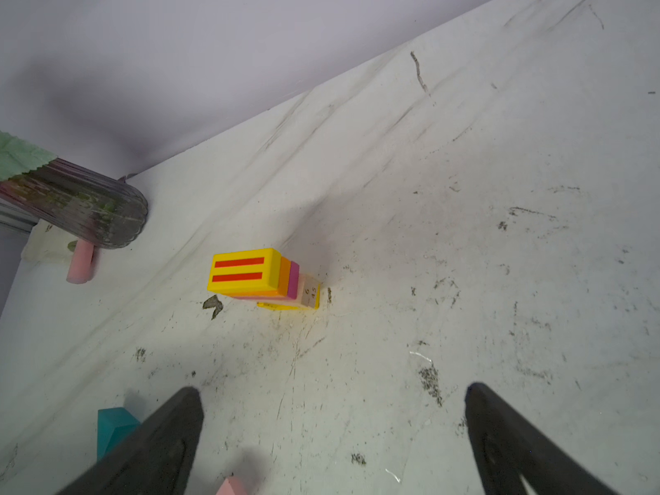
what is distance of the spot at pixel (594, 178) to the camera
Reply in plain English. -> Around 23.3 centimeters.
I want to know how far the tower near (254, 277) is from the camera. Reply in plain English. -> Roughly 20.5 centimeters.
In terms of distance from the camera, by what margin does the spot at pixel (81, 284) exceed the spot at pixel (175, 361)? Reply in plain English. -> It's 13.0 centimeters farther away.
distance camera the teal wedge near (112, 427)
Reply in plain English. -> Approximately 30.3 centimeters.
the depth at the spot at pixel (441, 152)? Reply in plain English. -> That's 29.4 centimeters.
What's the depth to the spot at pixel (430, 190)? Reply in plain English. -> It's about 28.5 centimeters away.
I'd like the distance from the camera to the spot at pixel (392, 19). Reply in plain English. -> It's 35.7 centimeters away.
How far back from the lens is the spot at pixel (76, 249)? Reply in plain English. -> 45.4 centimeters, roughly.
